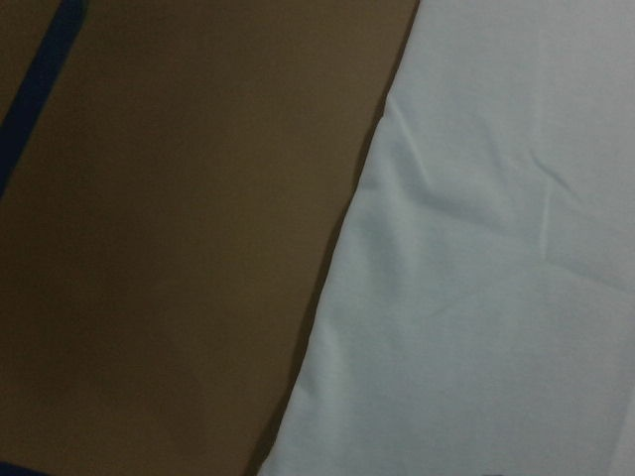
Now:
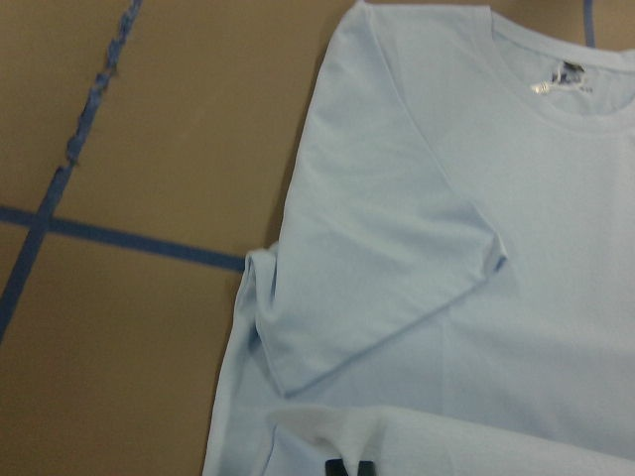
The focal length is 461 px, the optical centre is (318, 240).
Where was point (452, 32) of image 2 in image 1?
out of view
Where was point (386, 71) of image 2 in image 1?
out of view
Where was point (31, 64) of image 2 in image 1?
out of view
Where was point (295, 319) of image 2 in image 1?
out of view
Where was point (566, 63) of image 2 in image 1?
out of view
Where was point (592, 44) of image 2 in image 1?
out of view
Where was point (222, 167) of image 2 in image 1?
out of view
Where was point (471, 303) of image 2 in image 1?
out of view
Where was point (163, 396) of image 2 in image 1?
out of view
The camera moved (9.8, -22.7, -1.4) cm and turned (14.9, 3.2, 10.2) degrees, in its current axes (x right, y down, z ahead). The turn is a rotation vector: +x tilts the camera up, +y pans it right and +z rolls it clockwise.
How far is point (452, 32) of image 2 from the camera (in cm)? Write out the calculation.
Same point in image 1: out of view, so can't triangulate
Estimated depth ~ 40.5 cm
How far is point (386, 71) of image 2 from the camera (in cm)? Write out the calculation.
Same point in image 1: out of view, so can't triangulate
Estimated depth ~ 37.5 cm
